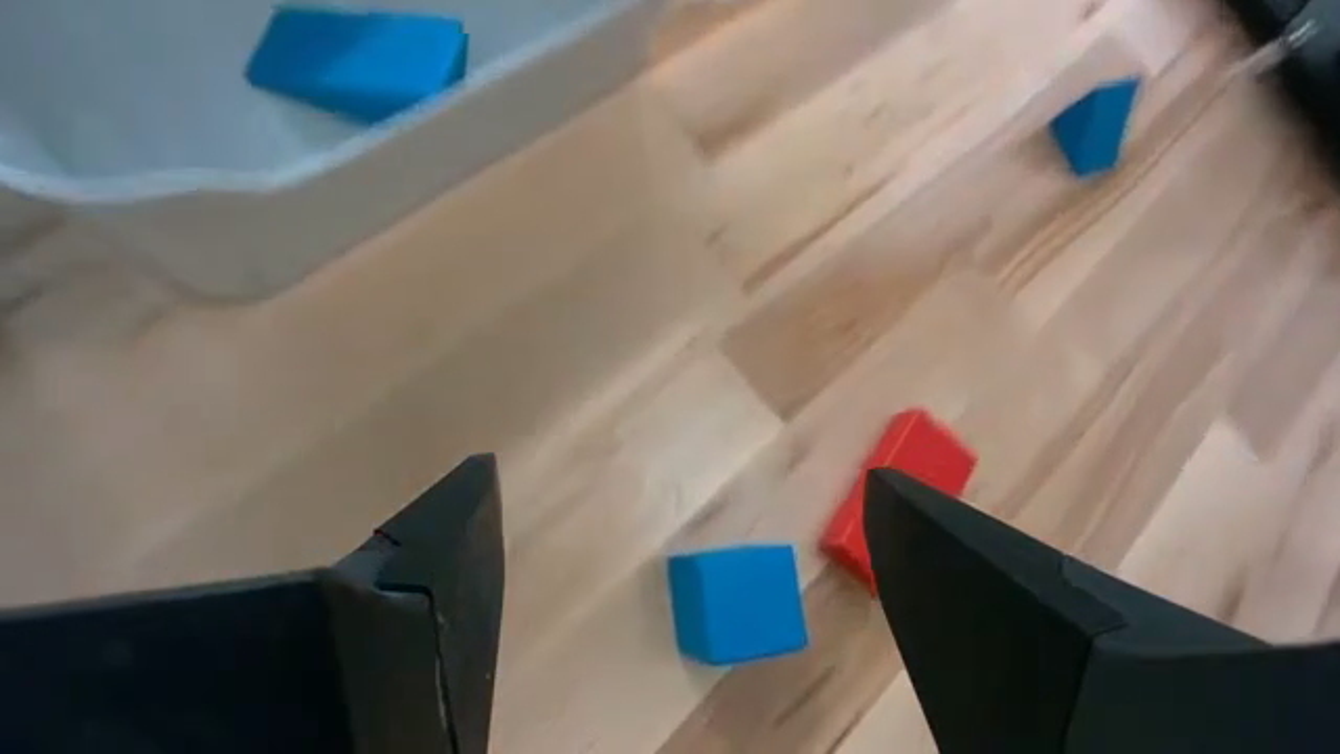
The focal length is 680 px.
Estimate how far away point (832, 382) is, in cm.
24.9
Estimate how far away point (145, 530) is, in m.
0.177
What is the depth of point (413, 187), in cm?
21.0
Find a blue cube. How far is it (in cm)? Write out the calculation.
Pixel: (738, 604)
Edge pixels: (675, 614), (800, 595)
Apparent span = √((800 − 675)² + (614 − 595)²) = 126 px
Real span ≈ 3.8 cm
Distance from the camera = focal length × real span / apparent span = 680 × 3.8 / 126 = 20.5 cm
